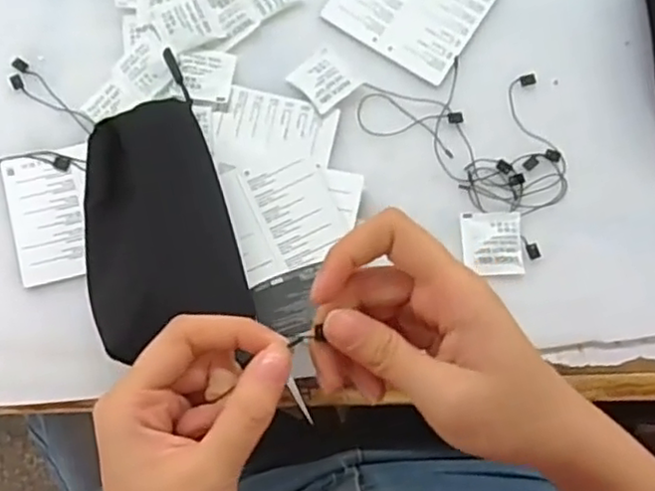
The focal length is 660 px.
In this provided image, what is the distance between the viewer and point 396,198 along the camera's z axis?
455 millimetres

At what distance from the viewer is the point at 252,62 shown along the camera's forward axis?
0.47 m

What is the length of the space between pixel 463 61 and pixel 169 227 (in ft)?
0.81

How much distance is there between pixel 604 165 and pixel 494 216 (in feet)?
0.28

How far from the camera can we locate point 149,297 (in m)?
0.34

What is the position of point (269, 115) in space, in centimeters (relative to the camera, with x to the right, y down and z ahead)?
(-4.1, -9.0, 46.0)

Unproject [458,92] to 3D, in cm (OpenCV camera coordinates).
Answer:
(9.1, -10.7, 47.3)

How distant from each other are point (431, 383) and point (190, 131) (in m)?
0.24

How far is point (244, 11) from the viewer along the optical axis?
0.48m

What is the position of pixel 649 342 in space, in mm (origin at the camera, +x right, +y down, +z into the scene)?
(214, 66, 446)

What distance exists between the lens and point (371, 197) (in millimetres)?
455

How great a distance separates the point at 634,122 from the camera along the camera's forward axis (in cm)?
47.0

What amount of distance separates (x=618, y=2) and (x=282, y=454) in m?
0.41

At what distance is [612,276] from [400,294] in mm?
248

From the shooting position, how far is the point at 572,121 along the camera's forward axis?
47.0 centimetres

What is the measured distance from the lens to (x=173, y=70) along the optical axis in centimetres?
45.1

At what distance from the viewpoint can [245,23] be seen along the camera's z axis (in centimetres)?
47.5
